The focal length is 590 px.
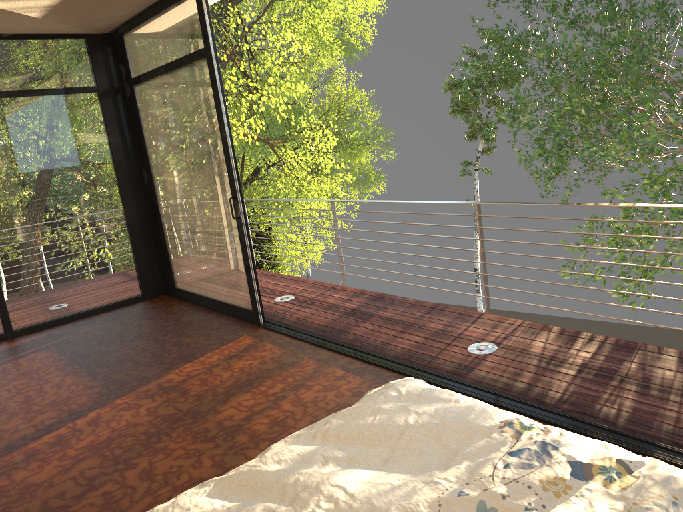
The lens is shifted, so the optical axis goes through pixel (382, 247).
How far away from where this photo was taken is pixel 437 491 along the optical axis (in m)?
1.24

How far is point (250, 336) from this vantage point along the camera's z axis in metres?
4.26

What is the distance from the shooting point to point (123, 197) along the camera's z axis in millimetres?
5537

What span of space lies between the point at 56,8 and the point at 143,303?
276cm

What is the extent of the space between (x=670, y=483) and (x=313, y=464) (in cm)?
78

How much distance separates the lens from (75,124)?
5233 mm

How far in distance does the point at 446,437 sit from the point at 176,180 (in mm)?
4157

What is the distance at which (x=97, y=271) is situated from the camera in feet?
17.8

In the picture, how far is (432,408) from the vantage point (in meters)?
1.60

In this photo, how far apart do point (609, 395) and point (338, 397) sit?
1344mm

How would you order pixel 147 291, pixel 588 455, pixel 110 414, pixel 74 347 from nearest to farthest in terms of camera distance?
1. pixel 588 455
2. pixel 110 414
3. pixel 74 347
4. pixel 147 291

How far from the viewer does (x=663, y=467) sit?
124 centimetres

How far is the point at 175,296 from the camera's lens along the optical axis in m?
5.67

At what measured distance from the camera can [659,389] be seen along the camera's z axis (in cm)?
273

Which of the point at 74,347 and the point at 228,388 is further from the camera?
the point at 74,347

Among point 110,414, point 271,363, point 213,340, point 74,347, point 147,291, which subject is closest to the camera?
point 110,414

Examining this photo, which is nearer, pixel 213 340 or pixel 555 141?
pixel 213 340

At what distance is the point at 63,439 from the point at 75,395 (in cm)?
61

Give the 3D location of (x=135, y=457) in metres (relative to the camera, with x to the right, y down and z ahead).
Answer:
(-1.16, 0.98, 2.76)

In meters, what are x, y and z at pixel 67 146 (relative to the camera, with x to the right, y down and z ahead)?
(-2.78, -0.89, 5.20)

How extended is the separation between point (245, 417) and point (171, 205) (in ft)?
9.18

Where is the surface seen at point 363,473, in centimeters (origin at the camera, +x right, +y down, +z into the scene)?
(-4, 52, 135)

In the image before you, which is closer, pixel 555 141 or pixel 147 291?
pixel 147 291
